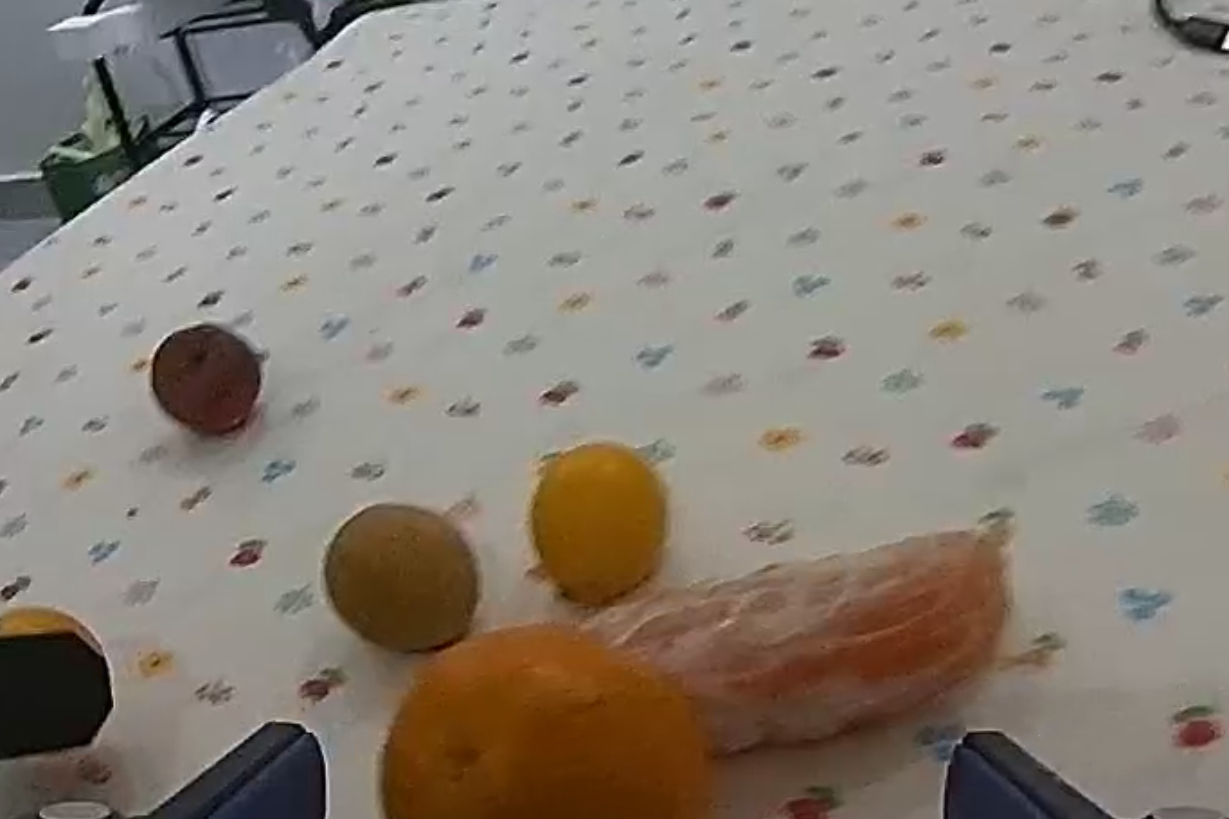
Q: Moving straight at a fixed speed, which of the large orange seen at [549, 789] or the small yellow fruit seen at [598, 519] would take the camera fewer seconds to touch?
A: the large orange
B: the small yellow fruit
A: A
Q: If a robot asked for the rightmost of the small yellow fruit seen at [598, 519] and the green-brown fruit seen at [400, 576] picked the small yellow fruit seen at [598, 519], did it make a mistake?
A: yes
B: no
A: B
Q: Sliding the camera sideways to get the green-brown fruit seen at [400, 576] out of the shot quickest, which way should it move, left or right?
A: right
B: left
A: A
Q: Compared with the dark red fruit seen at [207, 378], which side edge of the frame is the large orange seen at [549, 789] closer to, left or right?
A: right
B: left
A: A
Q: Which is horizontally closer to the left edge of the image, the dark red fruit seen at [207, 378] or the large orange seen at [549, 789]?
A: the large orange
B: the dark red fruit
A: B
